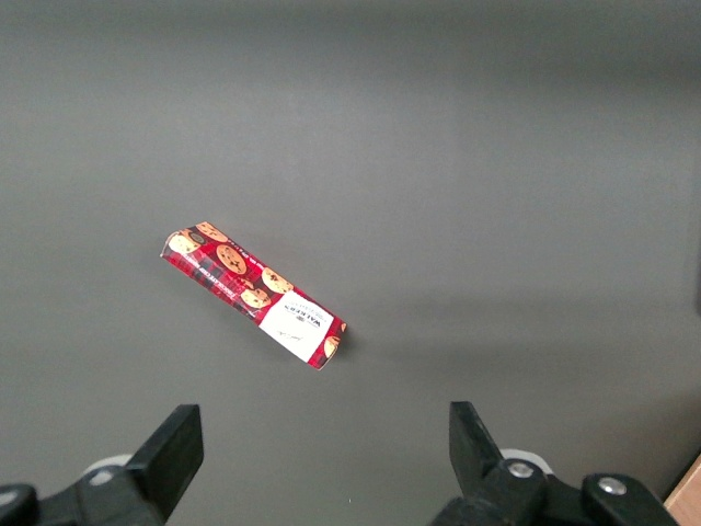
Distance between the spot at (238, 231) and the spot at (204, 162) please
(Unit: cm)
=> Roughly 10cm.
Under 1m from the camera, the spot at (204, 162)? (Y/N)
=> Y
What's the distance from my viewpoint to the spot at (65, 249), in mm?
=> I'd say 548mm.
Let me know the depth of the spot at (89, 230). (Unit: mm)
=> Roughly 544mm from the viewpoint.
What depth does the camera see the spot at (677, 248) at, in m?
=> I'd say 0.55m.
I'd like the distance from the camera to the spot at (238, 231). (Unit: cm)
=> About 54cm.
